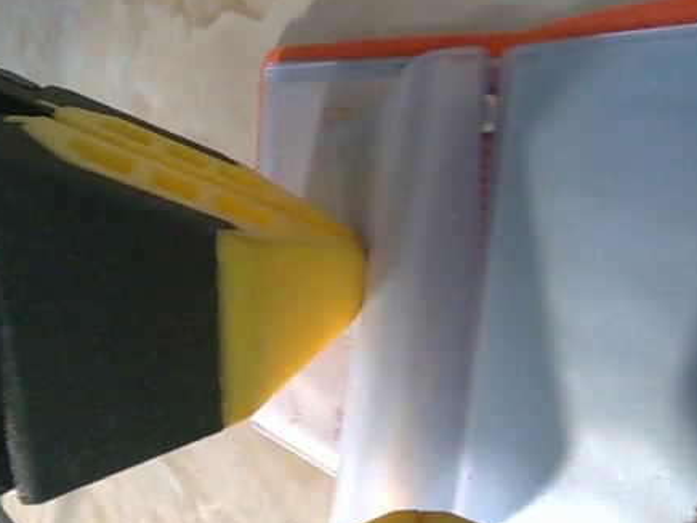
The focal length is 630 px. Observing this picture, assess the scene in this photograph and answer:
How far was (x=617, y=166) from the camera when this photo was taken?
9.1 cm

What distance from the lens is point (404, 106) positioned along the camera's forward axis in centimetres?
12.0

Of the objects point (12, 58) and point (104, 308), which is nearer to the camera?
point (104, 308)

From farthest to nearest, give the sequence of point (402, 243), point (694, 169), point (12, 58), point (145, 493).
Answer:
point (12, 58) → point (145, 493) → point (402, 243) → point (694, 169)

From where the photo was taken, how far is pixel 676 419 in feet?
0.282

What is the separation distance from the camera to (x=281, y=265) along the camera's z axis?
10.6 cm

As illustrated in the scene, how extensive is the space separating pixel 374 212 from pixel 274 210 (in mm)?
20

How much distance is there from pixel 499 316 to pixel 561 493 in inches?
1.25

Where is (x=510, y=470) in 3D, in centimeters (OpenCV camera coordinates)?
(2.9, 3.7, 10.8)

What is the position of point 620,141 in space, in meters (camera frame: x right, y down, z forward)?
(0.040, -0.018, 0.091)

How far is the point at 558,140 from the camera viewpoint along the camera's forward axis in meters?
0.098

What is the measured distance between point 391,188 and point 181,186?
38 mm

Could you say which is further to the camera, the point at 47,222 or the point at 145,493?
the point at 145,493

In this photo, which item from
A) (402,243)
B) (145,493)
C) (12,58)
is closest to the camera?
(402,243)

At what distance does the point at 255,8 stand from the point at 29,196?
4.08 inches

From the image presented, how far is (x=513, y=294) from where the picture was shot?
107 mm

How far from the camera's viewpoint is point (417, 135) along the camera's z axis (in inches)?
4.62

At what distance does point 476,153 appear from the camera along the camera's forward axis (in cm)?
11.1

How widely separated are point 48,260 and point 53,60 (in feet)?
0.687

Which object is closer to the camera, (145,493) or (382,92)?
(382,92)

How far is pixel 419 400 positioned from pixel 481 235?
0.111 feet

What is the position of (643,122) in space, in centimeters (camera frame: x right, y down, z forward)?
(4.2, -2.0, 8.8)

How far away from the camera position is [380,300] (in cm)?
12.6
